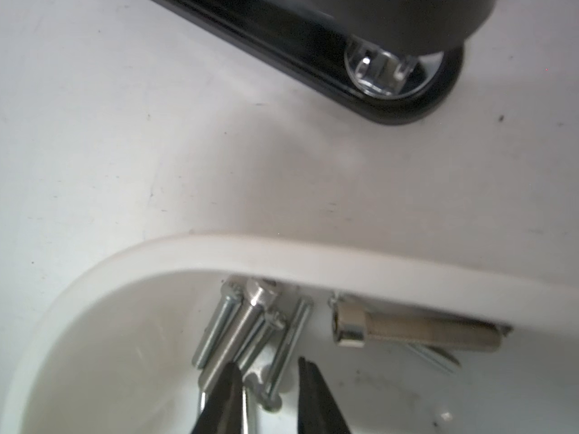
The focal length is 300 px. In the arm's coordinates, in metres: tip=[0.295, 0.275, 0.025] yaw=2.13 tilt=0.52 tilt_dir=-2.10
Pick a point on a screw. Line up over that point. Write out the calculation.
Screw: pixel (232, 293)
Going straight down, the gripper lands at: (273, 358)
Offset right in the picture ~ -0.014 m
Offset up in the picture ~ 0.022 m
Picture right, in the arm's axes = (cos(yaw), sin(yaw)) = (cos(2.13), sin(2.13)) = (-0.531, 0.848)
Picture up, in the arm's axes = (-sin(yaw), cos(yaw)) = (-0.848, -0.531)
Move = offset right * picture right + offset up * picture up = -0.014 * (-0.531, 0.848) + 0.022 * (-0.848, -0.531) = (-0.011, -0.024) m
Target = tip + move = (0.295, 0.275) + (-0.011, -0.024) = (0.284, 0.251) m
Length of the move = sqrt((-0.011)**2 + (-0.024)**2) = 0.026 m
Lined up already (within 0.02 m)? 0.026 >= 0.02, so no
